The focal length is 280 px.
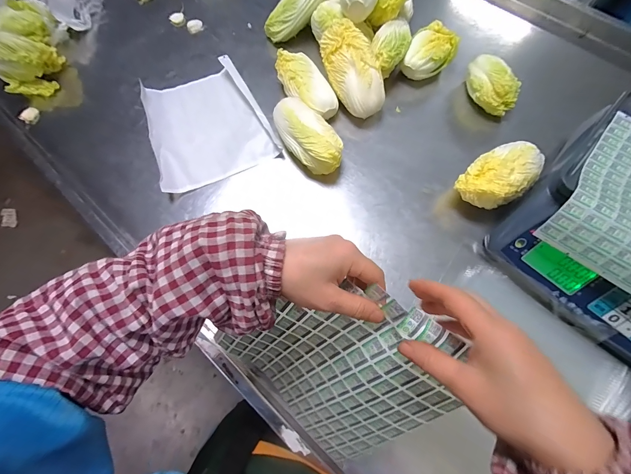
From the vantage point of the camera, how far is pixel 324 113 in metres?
0.597

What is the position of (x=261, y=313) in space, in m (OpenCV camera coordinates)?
(-0.042, 0.058, 0.217)

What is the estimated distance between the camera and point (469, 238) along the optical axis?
0.540m

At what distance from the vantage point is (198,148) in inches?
23.62

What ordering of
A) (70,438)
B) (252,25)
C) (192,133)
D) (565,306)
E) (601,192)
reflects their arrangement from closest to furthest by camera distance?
1. (70,438)
2. (601,192)
3. (565,306)
4. (192,133)
5. (252,25)

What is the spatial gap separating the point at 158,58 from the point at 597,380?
3.531 ft

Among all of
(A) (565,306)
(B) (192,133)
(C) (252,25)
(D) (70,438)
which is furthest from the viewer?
(C) (252,25)

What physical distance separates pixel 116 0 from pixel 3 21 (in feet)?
0.883

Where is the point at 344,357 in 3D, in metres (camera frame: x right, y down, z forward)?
(0.031, 0.133, 0.316)

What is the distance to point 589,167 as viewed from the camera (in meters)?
0.447

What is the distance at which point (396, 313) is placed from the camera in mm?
245

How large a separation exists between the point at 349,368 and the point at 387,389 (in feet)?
0.143

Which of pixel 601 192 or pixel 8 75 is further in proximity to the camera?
pixel 8 75

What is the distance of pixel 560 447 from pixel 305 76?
0.644m

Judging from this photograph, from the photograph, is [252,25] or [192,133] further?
[252,25]

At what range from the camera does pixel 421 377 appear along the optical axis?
0.273 m

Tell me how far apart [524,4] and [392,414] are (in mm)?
1016

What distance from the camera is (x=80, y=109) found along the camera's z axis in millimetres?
670

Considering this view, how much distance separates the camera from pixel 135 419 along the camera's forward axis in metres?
1.131

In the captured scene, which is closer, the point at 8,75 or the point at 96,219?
the point at 96,219

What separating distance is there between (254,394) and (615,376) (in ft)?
1.810

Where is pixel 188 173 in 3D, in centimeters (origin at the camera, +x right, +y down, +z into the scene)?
(-26.4, -13.1, 57.8)

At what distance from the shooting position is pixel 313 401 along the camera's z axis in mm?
375
